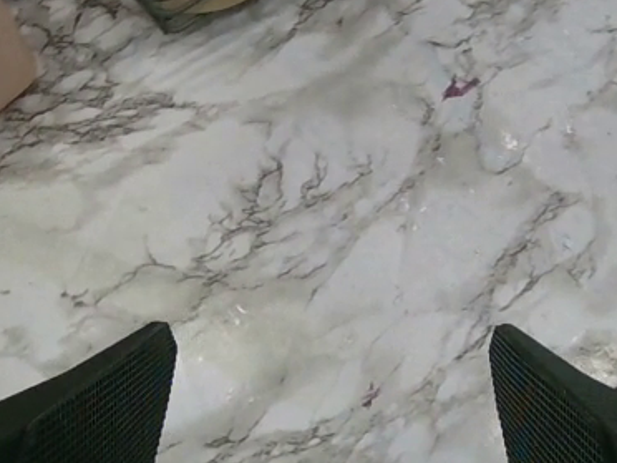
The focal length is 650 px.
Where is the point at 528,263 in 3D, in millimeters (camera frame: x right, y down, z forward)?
(135, 19, 389)

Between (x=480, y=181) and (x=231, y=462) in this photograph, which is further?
(x=480, y=181)

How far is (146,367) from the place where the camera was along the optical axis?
132 mm

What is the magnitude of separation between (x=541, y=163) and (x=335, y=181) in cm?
13.2

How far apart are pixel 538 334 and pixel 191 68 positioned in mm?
269

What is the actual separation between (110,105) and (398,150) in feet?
0.590

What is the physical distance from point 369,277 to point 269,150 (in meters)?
0.100

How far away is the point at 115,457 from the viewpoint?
0.115 meters

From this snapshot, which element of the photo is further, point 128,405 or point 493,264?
point 493,264

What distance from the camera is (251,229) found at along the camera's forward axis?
1.288 ft

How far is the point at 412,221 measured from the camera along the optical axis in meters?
0.395

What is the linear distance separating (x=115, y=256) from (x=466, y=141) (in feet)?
0.739

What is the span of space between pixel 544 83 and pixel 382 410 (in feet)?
0.771

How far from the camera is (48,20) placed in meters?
0.424

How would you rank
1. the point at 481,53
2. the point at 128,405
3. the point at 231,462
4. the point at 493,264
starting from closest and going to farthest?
the point at 128,405, the point at 231,462, the point at 493,264, the point at 481,53

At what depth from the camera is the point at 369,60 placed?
0.420m

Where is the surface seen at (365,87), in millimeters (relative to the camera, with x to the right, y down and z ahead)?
(37, -92, 416)

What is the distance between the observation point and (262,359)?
0.374 m

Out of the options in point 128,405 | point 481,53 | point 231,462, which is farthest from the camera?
point 481,53

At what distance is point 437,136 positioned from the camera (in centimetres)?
40.8

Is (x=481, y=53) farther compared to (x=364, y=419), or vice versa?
(x=481, y=53)

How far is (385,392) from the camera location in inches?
14.56

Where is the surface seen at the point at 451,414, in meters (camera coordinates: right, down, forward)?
(0.083, 0.106, 0.367)
